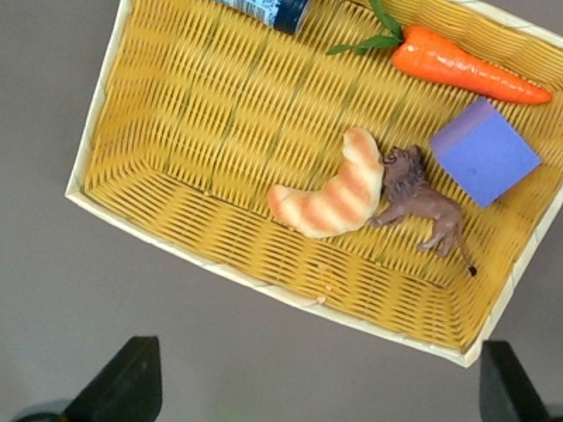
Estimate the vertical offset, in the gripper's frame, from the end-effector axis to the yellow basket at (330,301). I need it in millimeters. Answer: down 105
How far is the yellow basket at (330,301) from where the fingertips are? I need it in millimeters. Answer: 319
